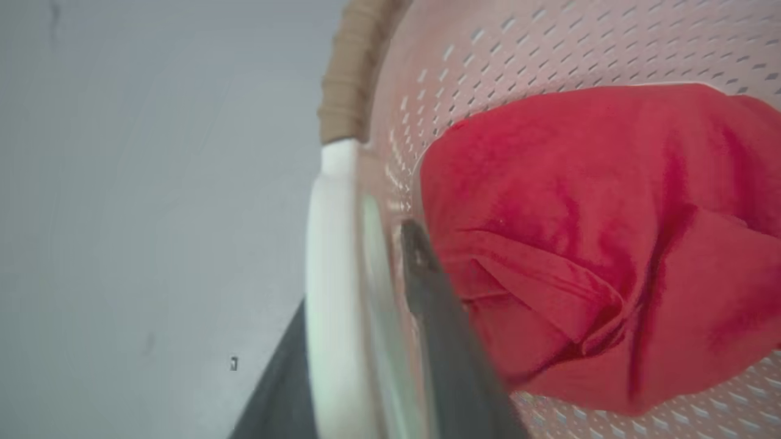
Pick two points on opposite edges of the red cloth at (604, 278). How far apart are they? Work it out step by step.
Actual size ≈ 21.9 cm
Opposite edges: (599, 88), (609, 410)
Size in pixels = √((609 - 599)² + (410 - 88)²) = 322 px
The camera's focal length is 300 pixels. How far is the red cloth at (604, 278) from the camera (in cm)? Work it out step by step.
Distance from the camera = focal length × actual size / size in pixels = 300 × 21.9 / 322 = 20.4 cm
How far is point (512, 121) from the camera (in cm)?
21.3
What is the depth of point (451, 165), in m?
0.214
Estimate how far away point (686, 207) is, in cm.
19.0
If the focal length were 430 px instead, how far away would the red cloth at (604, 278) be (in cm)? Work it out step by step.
Distance from the camera = focal length × actual size / size in pixels = 430 × 21.9 / 322 = 29.2 cm
